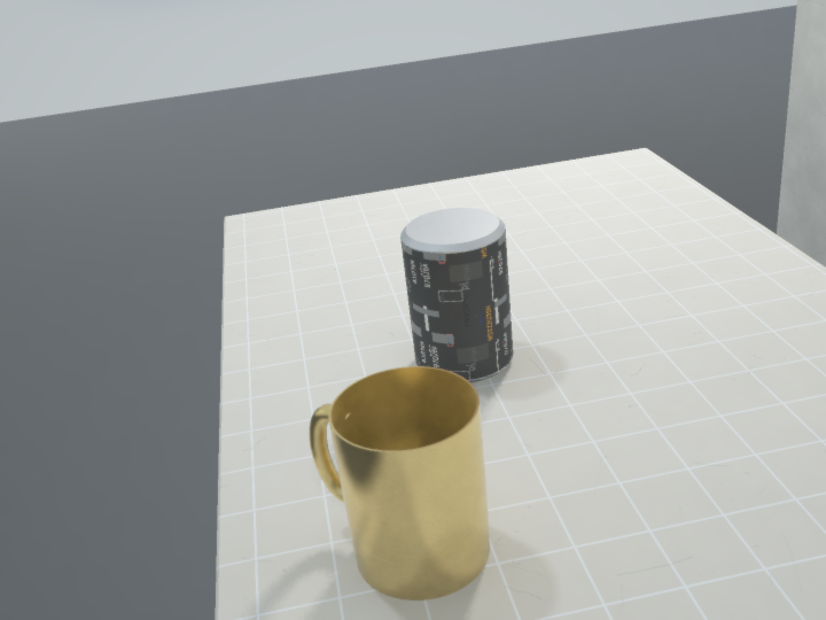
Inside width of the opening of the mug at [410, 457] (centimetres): 7.5
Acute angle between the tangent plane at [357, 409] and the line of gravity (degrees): 0
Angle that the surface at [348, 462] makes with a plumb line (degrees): 0
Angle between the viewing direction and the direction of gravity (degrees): 63
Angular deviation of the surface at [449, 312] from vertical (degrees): 0
